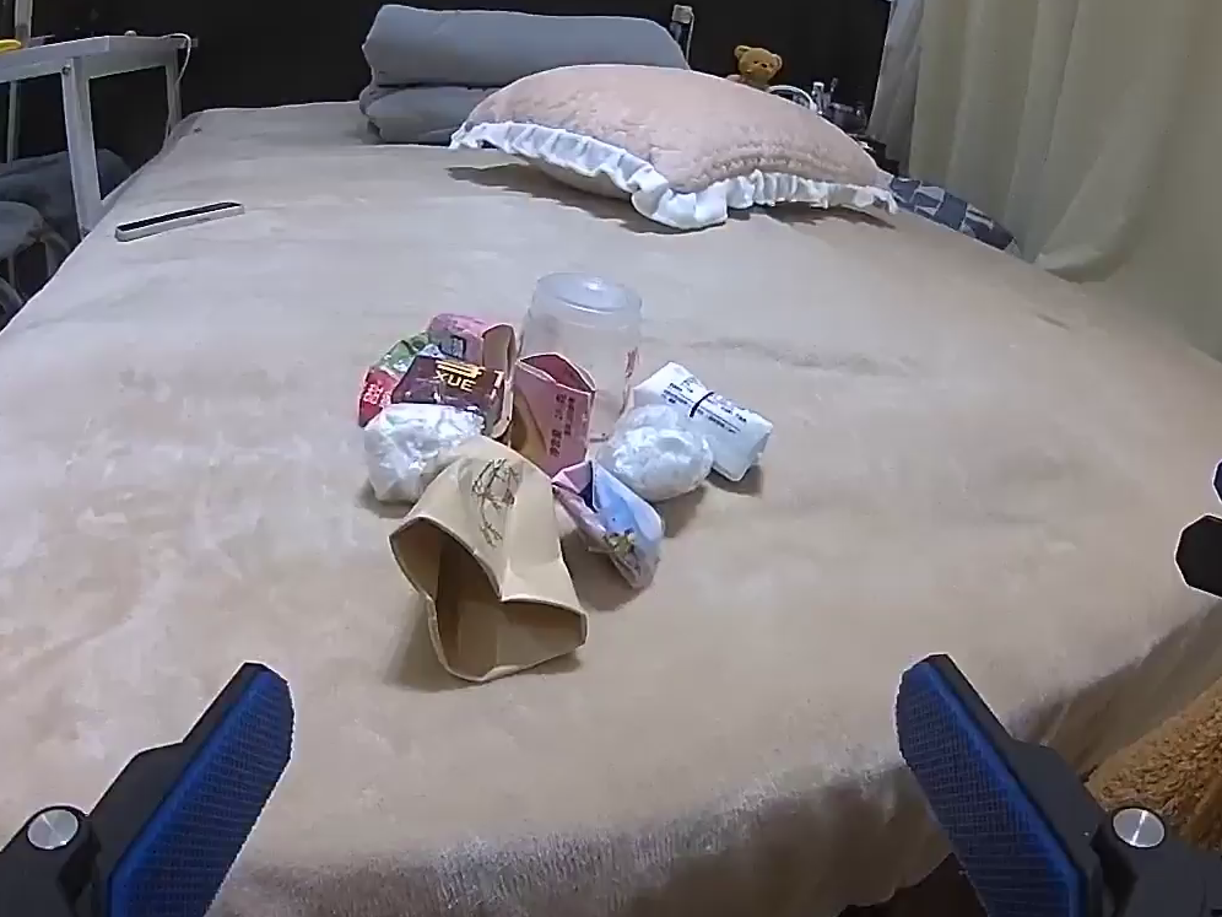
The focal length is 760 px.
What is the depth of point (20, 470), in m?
0.31
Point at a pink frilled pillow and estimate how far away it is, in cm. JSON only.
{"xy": [687, 150], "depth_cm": 83.5}
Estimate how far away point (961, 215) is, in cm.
169.8
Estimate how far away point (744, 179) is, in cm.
92.0
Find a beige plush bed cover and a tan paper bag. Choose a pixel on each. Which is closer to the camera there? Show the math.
Beige plush bed cover: at (128, 503), depth ≈ 30.2 cm
Tan paper bag: at (475, 549), depth ≈ 24.8 cm
Comparison: 24.8 < 30.2
Answer: tan paper bag
